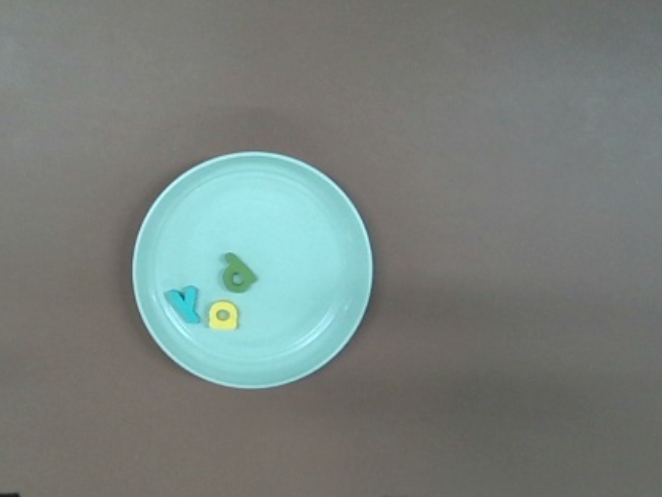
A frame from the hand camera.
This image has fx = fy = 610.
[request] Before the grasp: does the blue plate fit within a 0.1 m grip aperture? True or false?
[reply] False.
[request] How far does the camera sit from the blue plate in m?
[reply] Roughly 0.522 m.
